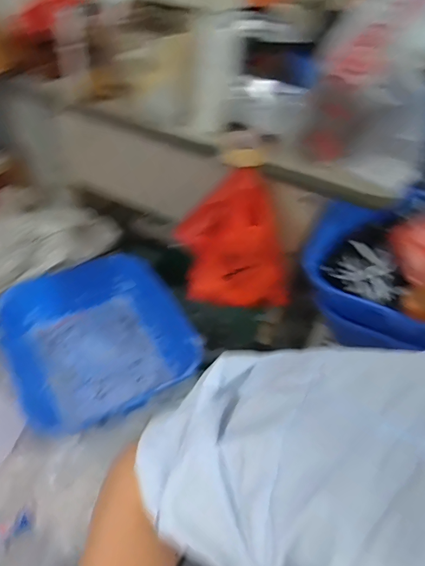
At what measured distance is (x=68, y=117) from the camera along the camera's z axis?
1.138 m

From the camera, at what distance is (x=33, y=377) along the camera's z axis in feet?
3.885

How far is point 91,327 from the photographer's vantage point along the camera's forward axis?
136.2cm

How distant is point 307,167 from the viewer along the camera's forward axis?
0.904 metres

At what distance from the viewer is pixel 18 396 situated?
1.131 meters

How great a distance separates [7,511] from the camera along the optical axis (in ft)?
3.191

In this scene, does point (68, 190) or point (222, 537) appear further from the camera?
point (68, 190)

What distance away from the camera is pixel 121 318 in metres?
1.388

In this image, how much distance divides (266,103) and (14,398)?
1.142m

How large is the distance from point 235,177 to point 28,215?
85.2cm

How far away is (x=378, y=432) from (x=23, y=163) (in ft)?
4.458

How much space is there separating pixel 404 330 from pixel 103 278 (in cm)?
98.0

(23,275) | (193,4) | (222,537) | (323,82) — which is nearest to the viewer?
(222,537)

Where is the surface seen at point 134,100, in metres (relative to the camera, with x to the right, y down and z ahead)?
(-0.200, -0.467, 1.000)

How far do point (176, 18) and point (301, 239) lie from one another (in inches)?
28.47

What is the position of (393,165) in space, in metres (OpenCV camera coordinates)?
(0.399, -0.260, 0.883)

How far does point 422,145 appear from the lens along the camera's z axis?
2.571 feet

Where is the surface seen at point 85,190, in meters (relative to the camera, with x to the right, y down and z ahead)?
(-0.435, -0.319, 1.343)

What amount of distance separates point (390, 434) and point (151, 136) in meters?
1.032

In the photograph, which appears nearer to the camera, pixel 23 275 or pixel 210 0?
pixel 210 0

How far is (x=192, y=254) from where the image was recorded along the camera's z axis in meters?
1.136

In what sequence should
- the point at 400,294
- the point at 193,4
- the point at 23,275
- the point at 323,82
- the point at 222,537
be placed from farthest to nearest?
1. the point at 23,275
2. the point at 193,4
3. the point at 400,294
4. the point at 323,82
5. the point at 222,537

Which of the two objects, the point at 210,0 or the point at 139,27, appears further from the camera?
the point at 139,27
